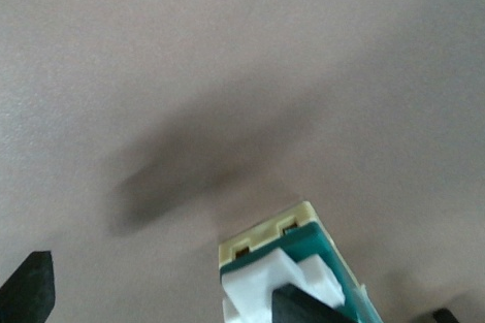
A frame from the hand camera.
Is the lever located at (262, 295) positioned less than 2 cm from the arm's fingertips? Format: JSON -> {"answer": false}
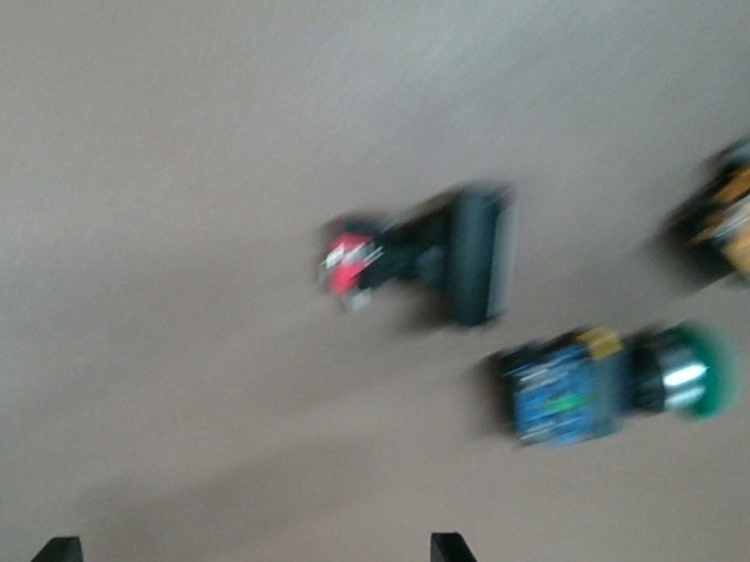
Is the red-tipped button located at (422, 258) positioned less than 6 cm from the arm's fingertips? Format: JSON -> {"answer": false}
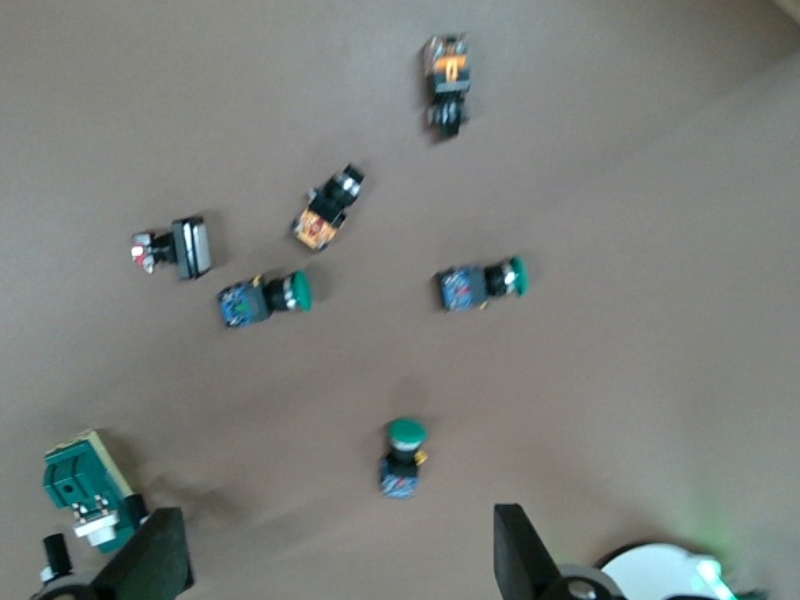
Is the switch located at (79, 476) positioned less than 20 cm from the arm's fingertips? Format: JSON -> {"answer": false}
